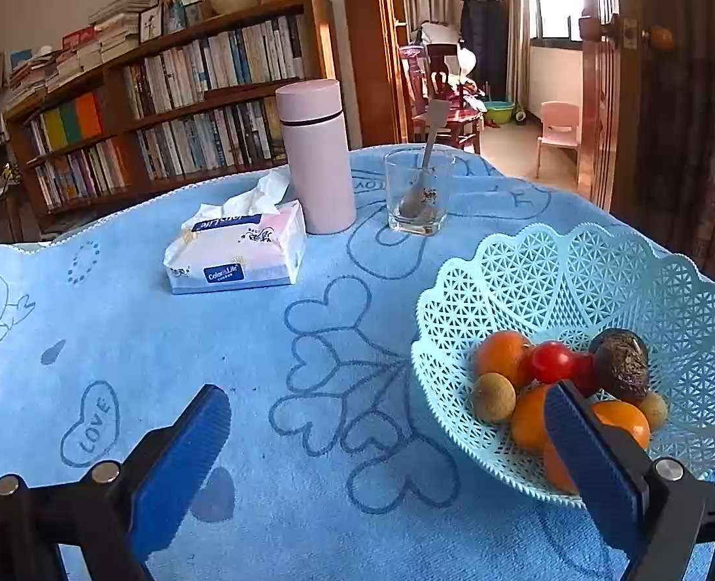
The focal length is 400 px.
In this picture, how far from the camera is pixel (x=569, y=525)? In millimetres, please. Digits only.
159
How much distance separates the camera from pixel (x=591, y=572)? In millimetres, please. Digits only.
134
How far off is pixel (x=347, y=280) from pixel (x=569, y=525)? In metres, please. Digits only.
0.256
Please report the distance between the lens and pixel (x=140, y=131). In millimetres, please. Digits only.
1280
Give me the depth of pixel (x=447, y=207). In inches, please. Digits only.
16.7
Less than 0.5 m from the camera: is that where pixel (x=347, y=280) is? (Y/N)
Y
